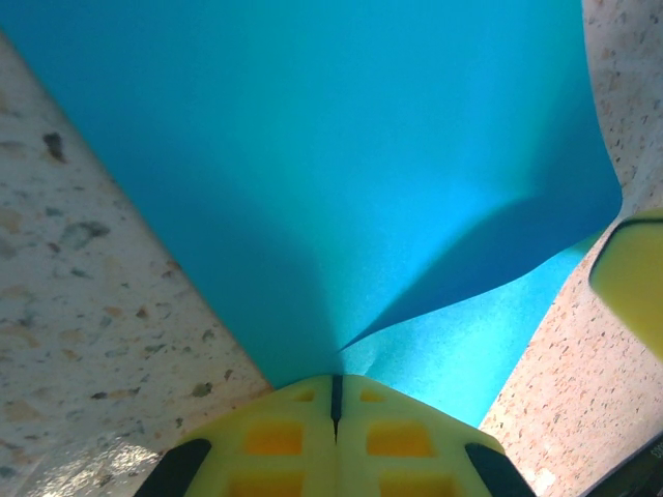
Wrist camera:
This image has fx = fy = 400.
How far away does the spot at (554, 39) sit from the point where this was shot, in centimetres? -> That's 8.4 cm.
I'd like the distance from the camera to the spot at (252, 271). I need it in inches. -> Close to 2.8 in.
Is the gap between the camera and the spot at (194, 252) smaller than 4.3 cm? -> No
